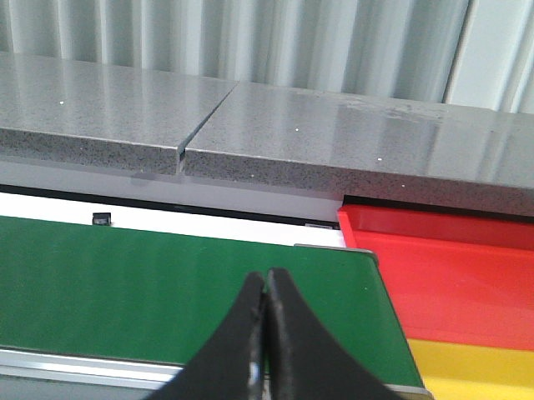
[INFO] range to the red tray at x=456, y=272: 492 mm
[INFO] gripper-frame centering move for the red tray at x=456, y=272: 223 mm to the right, 193 mm down
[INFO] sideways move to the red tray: 223 mm to the right
